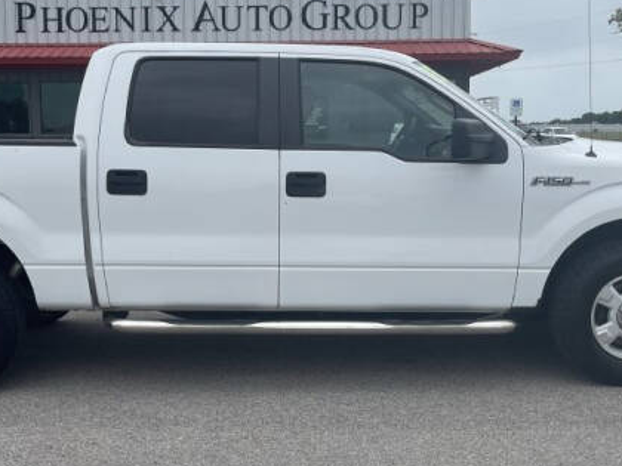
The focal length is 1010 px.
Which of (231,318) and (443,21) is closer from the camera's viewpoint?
(231,318)

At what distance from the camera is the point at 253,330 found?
5634 millimetres

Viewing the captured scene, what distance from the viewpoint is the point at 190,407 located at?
5.39 metres

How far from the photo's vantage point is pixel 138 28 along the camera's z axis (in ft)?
86.4

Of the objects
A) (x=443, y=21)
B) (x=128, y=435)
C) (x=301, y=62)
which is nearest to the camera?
(x=128, y=435)

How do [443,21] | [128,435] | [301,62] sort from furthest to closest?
[443,21] > [301,62] > [128,435]

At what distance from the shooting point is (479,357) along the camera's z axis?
6.61 meters

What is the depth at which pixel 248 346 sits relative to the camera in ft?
22.6

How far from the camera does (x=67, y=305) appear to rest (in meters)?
5.66

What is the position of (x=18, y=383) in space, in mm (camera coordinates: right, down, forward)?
(-1733, 895, 5884)

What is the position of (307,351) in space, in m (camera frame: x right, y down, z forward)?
(-0.03, 0.79, 6.73)

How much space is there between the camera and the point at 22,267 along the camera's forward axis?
18.3ft

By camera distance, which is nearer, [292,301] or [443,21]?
[292,301]

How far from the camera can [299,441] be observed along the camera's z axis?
4.81 meters

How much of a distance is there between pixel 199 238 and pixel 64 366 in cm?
145

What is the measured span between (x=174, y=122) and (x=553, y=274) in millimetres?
2336

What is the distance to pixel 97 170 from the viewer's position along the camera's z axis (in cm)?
554

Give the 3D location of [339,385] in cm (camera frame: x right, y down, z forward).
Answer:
(17, 89, 585)

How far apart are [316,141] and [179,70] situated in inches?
35.0

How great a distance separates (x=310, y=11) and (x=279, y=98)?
21185 millimetres

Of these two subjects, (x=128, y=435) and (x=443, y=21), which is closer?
(x=128, y=435)

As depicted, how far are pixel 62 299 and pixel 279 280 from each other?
4.02 ft

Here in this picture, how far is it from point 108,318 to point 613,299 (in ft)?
9.40
